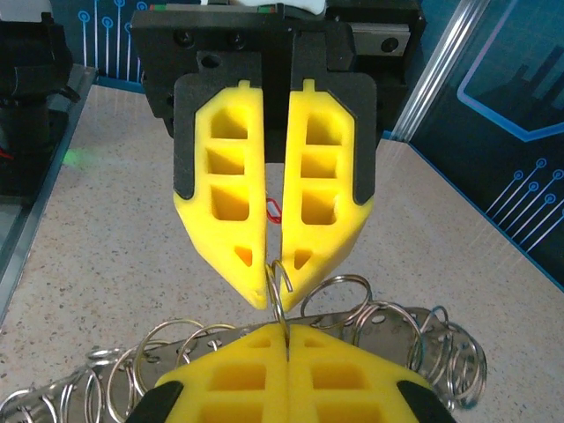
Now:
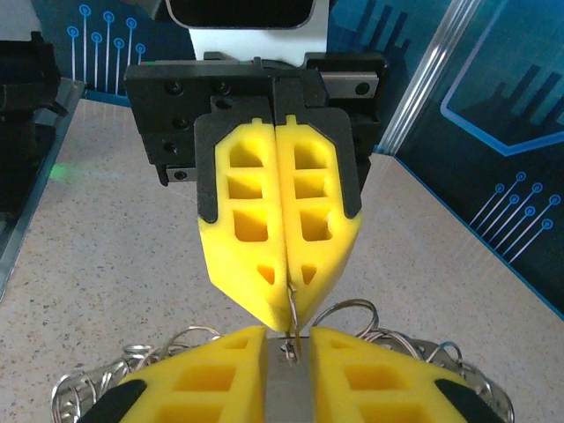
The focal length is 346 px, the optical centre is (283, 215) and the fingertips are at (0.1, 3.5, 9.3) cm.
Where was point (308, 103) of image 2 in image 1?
[331, 66]
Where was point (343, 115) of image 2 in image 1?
[369, 82]
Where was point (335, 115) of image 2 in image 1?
[360, 82]
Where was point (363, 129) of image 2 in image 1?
[387, 93]
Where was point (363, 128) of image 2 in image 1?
[387, 91]
